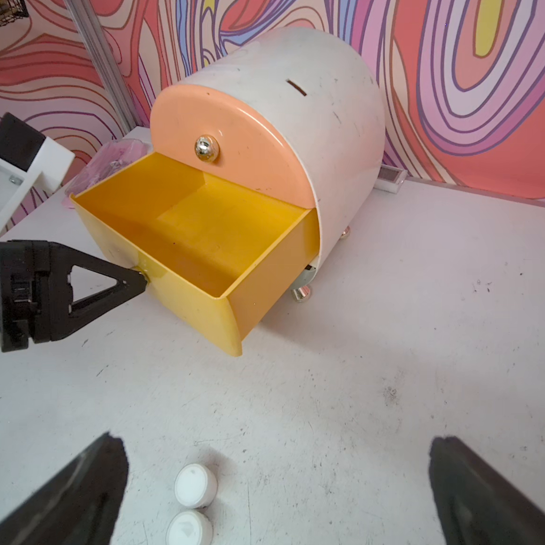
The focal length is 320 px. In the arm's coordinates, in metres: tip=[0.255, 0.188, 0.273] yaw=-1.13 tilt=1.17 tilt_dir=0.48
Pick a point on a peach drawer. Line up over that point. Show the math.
Peach drawer: at (237, 139)
Going straight down, the gripper lands at: (308, 528)
Gap right in the image ≈ -0.048 m
Gap up in the image ≈ 0.252 m
Image right, in the arm's axes = (cos(yaw), sin(yaw)) = (cos(-1.13), sin(-1.13)) = (0.427, -0.904)
Image up, in the arm's axes = (-sin(yaw), cos(yaw)) = (0.904, 0.427)
Move = gap right × image right + gap up × image up = -0.048 × (0.427, -0.904) + 0.252 × (0.904, 0.427) = (0.207, 0.151) m
Goal = tip + move = (0.255, 0.188) + (0.207, 0.151) = (0.462, 0.339) m
Distance to move = √(0.207² + 0.151²) = 0.256 m
Already lined up (within 0.02 m)? 0.256 ≥ 0.02, so no
